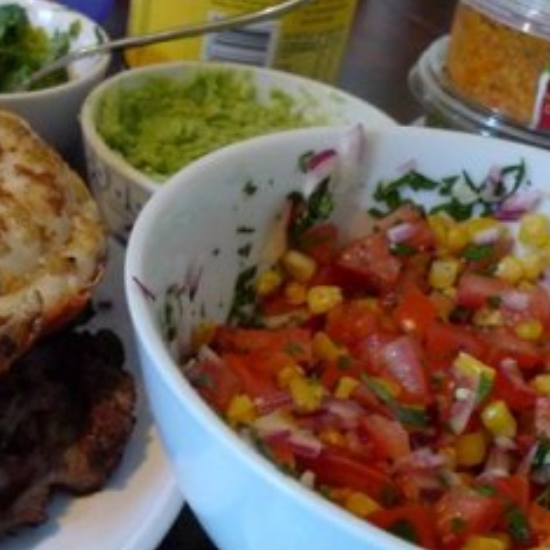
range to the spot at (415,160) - 44.9 cm
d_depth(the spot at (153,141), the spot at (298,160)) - 10.0 cm
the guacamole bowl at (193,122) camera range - 53.9 cm
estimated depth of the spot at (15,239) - 43.5 cm
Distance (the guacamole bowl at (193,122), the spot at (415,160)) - 11.4 cm
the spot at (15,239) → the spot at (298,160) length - 8.9 cm
